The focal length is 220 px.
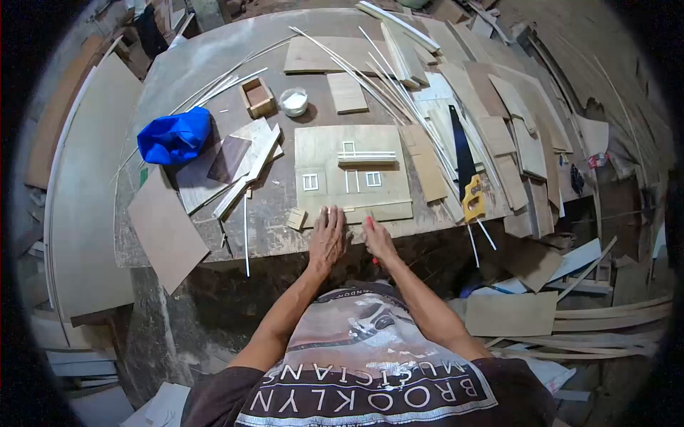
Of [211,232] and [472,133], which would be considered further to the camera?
[472,133]

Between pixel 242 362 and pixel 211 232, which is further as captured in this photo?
pixel 211 232

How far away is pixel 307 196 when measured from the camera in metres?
0.61

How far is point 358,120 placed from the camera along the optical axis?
2.186 ft

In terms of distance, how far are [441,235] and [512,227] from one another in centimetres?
74.4

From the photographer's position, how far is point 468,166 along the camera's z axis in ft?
2.17

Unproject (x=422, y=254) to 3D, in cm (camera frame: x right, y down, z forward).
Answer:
(52.0, 24.9, 146.8)

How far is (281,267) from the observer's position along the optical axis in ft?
4.43

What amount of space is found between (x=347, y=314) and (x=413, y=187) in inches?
17.27

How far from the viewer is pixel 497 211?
69.2 centimetres

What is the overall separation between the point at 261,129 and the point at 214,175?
20.7 cm

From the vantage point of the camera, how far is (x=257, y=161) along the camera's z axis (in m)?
0.59

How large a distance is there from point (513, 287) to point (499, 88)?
1353 mm

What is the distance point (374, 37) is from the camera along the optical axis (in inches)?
27.28

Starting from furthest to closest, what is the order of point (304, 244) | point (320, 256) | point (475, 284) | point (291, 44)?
1. point (475, 284)
2. point (291, 44)
3. point (304, 244)
4. point (320, 256)

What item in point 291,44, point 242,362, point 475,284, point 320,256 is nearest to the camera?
point 242,362

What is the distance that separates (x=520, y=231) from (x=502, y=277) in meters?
0.86

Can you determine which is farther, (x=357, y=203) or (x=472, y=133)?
(x=472, y=133)

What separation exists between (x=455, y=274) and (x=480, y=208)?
95.3 cm

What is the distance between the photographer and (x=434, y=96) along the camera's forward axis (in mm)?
723

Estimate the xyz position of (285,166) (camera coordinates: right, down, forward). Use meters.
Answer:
(-0.186, -0.157, 0.620)

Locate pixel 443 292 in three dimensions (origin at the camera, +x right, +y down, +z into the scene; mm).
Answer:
(710, 555, 1476)

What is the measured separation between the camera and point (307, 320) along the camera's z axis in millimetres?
349
